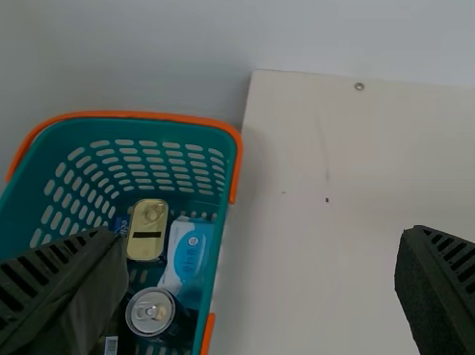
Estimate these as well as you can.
Which one's nearer, the flat gold tin at (148, 226) or the purple can at (150, 311)?
the purple can
what is distance of the white label at (112, 349) to the camera
approximately 18.7 inches
How wide is the flat gold tin at (148, 226), so I know how far to open the claw?
approximately 2.2 inches
